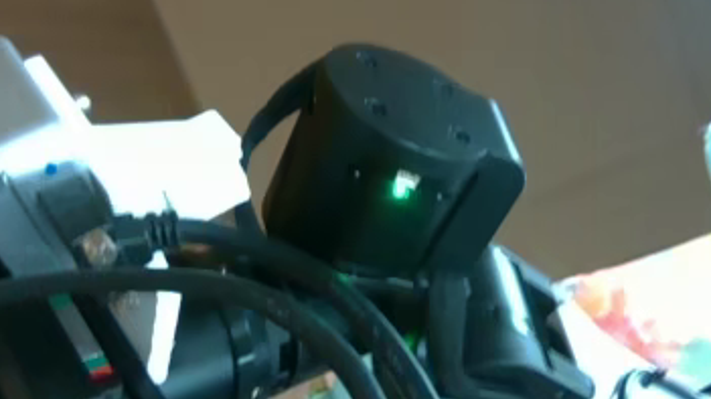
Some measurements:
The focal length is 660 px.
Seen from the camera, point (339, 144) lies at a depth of one hundred eighty-three millimetres.
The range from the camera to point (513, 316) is two hundred forty-five millimetres.
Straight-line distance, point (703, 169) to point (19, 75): eight hundred ninety-two millimetres.
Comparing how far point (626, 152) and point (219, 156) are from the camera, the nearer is point (219, 156).
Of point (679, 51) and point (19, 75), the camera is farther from point (679, 51).
